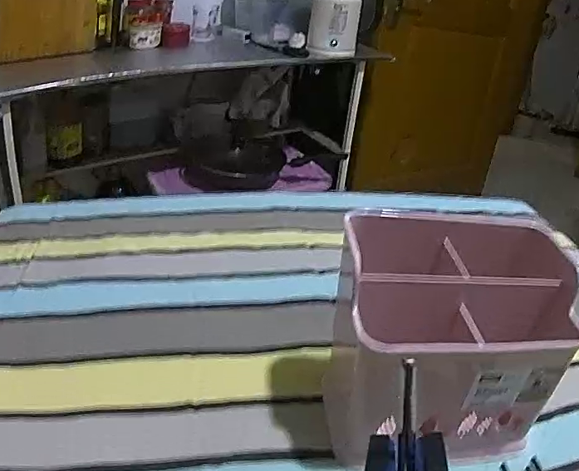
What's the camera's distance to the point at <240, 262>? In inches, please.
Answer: 20
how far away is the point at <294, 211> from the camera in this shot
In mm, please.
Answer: 621
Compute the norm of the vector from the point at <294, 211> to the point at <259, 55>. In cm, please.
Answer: 88
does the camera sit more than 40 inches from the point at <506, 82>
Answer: Yes.
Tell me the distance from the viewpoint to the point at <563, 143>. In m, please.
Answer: 3.49
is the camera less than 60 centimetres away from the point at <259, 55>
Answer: No.
